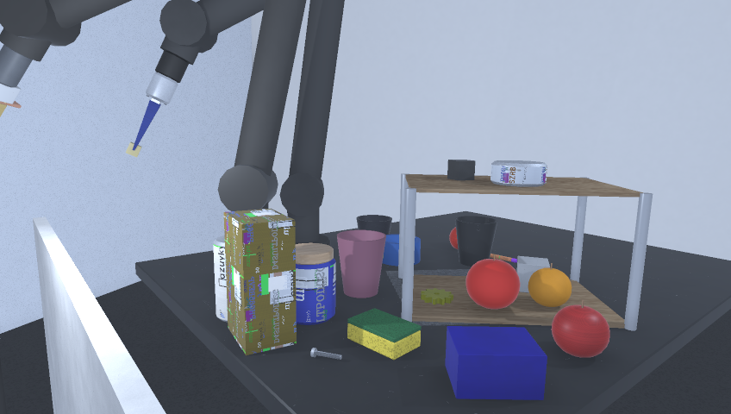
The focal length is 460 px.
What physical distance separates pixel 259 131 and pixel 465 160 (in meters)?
0.355

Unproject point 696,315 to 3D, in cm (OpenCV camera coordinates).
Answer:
(53.4, 17.4, 74.5)

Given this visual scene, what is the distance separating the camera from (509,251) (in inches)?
44.00

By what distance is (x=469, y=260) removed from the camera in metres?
0.989

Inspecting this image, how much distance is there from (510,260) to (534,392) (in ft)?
1.798

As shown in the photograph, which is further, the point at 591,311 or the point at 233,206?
the point at 233,206

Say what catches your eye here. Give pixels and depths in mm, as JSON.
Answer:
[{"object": "cup", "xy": [474, 238], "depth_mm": 970}, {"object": "gear", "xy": [436, 296], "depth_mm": 765}, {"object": "box", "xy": [260, 279], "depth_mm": 585}, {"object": "jar", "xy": [315, 283], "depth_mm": 671}]

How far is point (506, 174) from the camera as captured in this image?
2.333ft

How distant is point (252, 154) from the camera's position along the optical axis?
80.4cm

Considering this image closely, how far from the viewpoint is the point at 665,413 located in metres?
1.994

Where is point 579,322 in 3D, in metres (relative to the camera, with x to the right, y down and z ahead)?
(0.268, 0.144, 0.579)

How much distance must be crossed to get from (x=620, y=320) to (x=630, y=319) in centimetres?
2.4

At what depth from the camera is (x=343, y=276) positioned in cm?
80.6

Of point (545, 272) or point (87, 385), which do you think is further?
point (545, 272)

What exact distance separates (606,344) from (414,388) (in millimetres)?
256

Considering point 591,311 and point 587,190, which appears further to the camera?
point 587,190

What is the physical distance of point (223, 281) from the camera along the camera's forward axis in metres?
0.677

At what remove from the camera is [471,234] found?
96.9 centimetres
